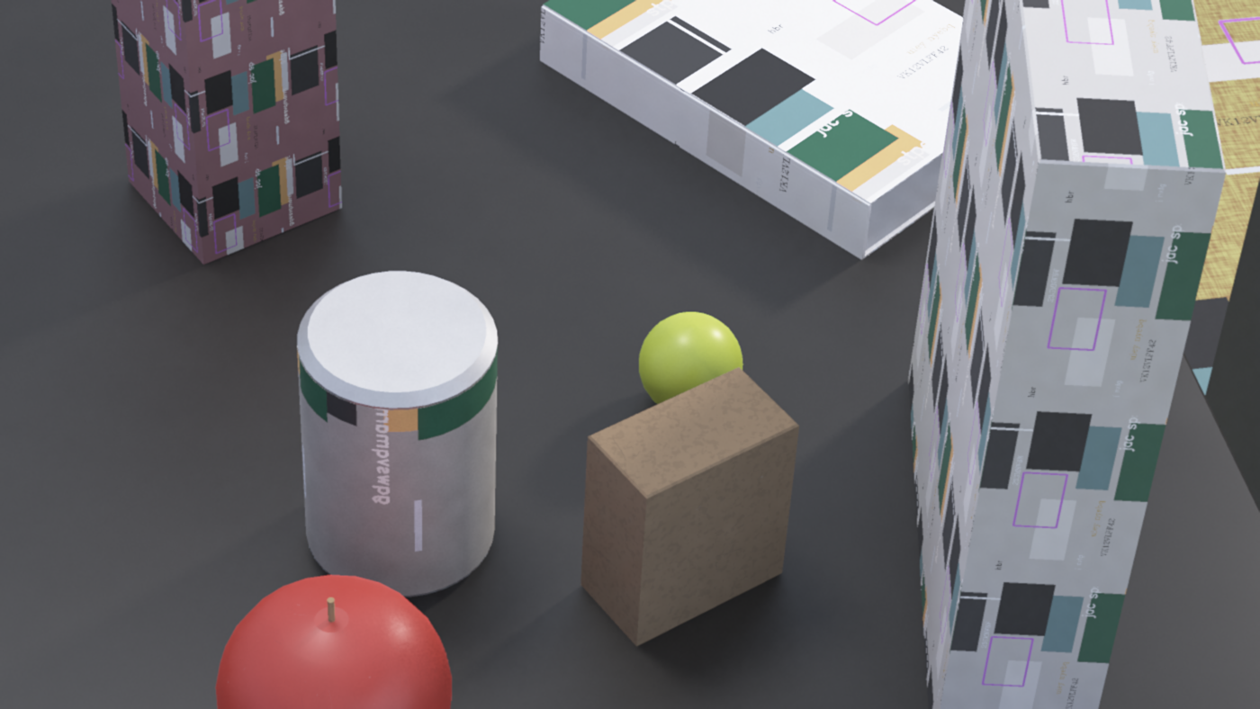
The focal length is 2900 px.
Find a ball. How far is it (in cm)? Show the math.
Position in the image: (686, 354)
Opposite edges: (639, 370), (731, 332)
Size in pixels = √((731 - 639)² + (370 - 332)²) = 100 px
Real size ≈ 4.1 cm
Distance = focal length × real size / size in pixels = 2900 × 4.1 / 100 = 118.9 cm
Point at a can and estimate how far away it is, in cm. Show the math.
Position in the image: (399, 430)
Opposite edges: (301, 434), (495, 434)
Size in pixels = 495 - 301 = 194 px
Real size ≈ 7.2 cm
Distance = focal length × real size / size in pixels = 2900 × 7.2 / 194 = 107.6 cm
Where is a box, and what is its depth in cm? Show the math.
Position in the image: (687, 505)
Opposite edges: (582, 556), (796, 449)
Size in pixels = √((796 - 582)² + (556 - 449)²) = 239 px
Real size ≈ 9.3 cm
Distance = focal length × real size / size in pixels = 2900 × 9.3 / 239 = 112.8 cm
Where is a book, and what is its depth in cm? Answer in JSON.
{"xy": [781, 96], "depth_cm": 130.9}
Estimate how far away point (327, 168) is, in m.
1.267
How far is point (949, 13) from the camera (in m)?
1.361
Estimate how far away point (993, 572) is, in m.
1.006
